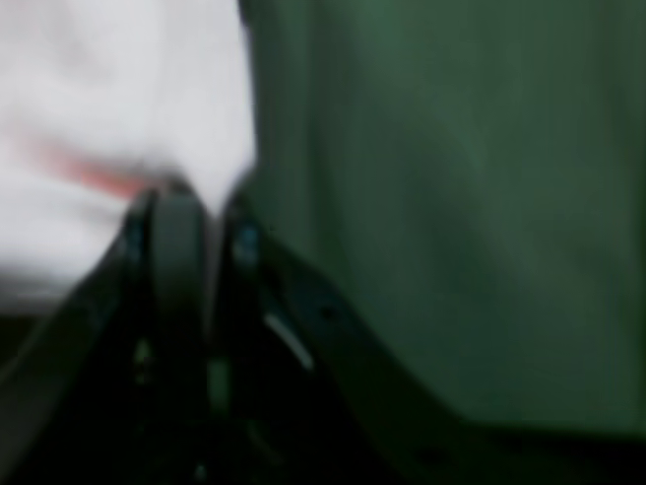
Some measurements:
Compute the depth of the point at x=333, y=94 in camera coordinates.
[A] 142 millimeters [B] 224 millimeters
B
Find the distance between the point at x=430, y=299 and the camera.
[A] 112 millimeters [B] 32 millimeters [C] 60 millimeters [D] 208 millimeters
D
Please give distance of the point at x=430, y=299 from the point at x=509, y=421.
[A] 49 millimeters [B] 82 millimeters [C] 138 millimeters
A
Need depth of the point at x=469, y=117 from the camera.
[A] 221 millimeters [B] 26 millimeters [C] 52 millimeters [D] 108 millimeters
A
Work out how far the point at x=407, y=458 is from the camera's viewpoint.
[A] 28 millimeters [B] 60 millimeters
B
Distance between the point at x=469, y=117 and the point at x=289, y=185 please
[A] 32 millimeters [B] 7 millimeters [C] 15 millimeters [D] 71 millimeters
D
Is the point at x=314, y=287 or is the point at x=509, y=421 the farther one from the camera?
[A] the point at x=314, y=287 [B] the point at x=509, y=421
B
